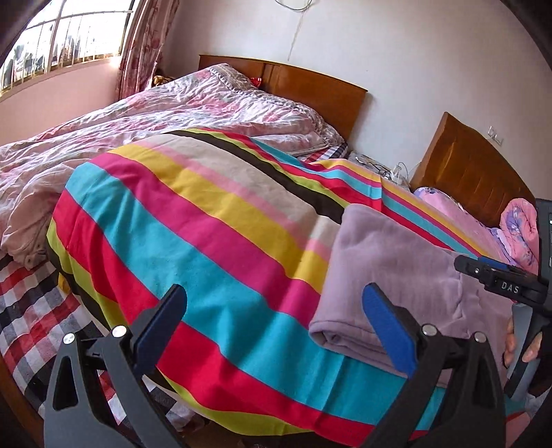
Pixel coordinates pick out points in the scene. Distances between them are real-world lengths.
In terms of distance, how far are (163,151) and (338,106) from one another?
1.46m

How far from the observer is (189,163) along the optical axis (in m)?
0.30

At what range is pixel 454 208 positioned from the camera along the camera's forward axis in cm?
100.8

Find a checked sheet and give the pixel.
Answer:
[35,303]

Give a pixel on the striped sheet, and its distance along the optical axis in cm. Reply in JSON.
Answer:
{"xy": [207, 241], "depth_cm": 21.5}

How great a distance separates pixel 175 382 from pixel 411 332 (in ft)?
0.56

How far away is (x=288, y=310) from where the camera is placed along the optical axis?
190 millimetres

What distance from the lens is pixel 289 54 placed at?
1.28 meters

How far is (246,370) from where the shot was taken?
142mm

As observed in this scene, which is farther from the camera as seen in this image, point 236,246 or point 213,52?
point 213,52

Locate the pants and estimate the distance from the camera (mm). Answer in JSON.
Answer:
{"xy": [396, 269], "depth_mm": 224}

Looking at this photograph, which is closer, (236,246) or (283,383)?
(283,383)

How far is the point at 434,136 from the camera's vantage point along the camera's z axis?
3.831ft

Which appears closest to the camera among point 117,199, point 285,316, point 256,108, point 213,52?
point 285,316

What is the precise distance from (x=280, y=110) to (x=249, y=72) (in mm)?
620

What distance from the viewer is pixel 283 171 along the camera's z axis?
0.38 metres

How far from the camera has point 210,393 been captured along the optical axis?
12.4cm

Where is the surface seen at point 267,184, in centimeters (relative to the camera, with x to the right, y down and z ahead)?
(-1.1, -6.4, 31.6)

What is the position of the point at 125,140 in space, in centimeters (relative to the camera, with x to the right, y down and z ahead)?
(-46.7, -27.1, 50.5)

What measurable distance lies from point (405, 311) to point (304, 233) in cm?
19.9
